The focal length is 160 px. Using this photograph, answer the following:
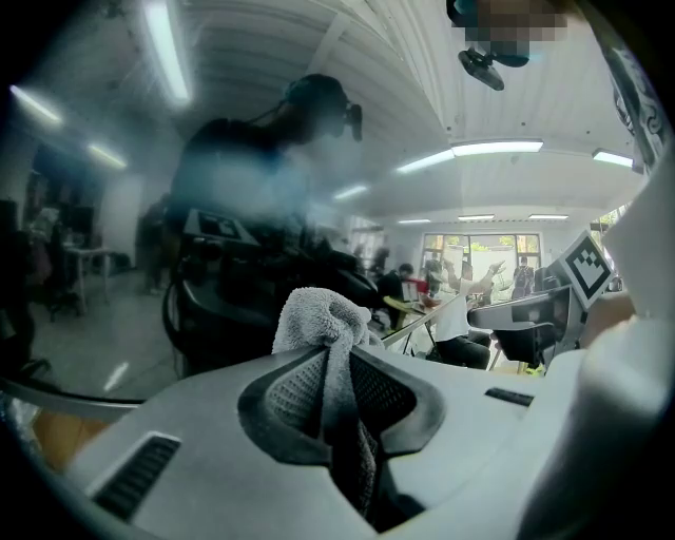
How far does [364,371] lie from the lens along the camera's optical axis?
0.085 metres

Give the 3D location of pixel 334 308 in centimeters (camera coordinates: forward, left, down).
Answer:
(10.8, 0.2, 2.9)

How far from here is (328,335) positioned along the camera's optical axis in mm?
100

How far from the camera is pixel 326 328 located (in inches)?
3.92

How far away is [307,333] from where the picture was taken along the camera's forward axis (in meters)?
0.100

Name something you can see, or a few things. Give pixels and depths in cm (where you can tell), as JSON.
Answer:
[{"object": "reflecting screen", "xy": [243, 189]}, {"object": "cloth", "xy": [316, 316], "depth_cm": 10.1}]

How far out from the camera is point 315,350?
95mm

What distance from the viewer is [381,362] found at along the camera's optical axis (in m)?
0.081

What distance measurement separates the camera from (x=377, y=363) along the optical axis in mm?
80

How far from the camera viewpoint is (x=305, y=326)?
0.100 metres
